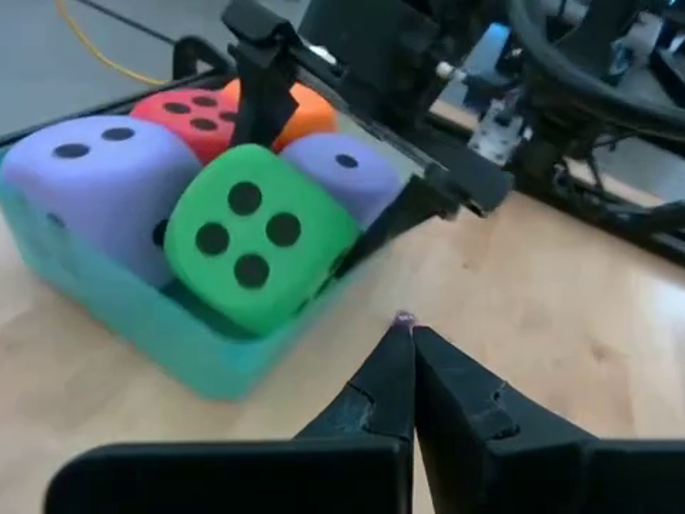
In this photo, the way the purple die @ [102, 170] must go, left or right, to reach the translucent green tray @ [219, 361] is right.
If the purple die @ [102, 170] were picked up and set down at the green die @ [260, 234], it would have traveled across the image to the right.
Answer: to be horizontally centred in the photo, the red die @ [194, 112] moves right.
Along the image's vertical axis, the purple die @ [102, 170] is displaced from the translucent green tray @ [219, 361] in this direction: up.
The green die @ [260, 234] is the target; the vertical direction the translucent green tray @ [219, 361] needs to travel in the image is up.
Along the image's vertical axis, the red die @ [194, 112] is displaced from the green die @ [260, 234] in this direction: up.
